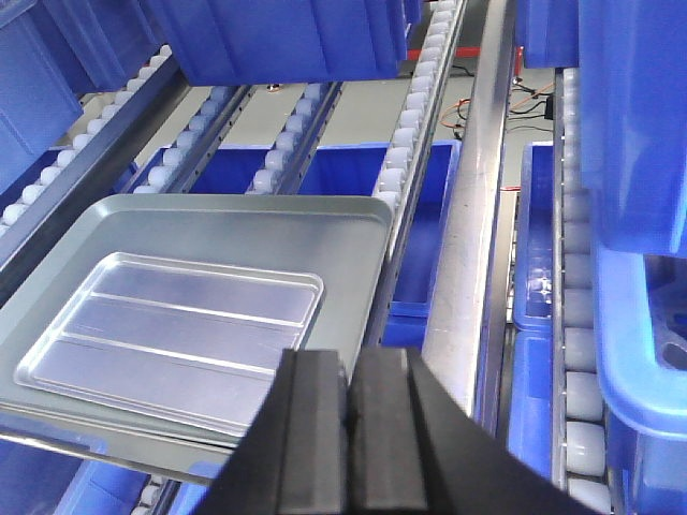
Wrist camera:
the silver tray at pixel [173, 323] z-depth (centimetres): 45.0
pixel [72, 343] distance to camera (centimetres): 45.1
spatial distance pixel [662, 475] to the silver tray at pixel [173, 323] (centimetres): 36.1
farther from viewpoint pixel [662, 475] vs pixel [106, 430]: pixel [106, 430]
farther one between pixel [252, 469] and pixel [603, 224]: pixel [603, 224]
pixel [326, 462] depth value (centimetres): 7.7
